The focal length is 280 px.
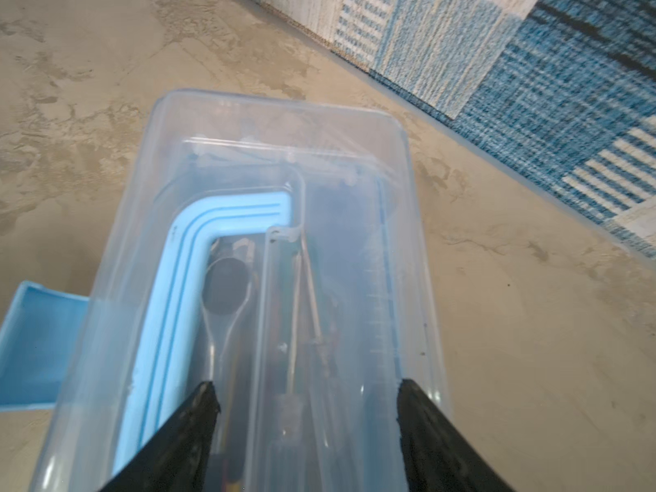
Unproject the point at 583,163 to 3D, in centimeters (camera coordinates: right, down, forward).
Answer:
(28.3, -8.7, 33.3)

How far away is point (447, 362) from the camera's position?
0.794 feet

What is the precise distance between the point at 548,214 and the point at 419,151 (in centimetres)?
15.4

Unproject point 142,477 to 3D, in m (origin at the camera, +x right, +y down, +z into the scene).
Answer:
(-0.039, 0.046, 0.056)

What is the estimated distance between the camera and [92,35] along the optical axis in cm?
31.2

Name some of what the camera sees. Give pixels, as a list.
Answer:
- ratchet [226, 285]

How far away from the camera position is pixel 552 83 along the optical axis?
0.30 meters

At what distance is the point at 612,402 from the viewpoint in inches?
10.08

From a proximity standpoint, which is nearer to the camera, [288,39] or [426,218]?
[426,218]

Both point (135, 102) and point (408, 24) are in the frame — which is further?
point (408, 24)

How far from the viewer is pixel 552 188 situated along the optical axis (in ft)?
1.20

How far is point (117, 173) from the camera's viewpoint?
0.25m

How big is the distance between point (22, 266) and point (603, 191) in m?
0.58

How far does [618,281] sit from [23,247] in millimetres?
557

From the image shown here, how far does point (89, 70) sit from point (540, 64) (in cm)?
48.5

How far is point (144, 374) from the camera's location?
93mm

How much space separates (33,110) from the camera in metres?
0.26

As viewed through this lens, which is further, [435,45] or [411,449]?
[435,45]
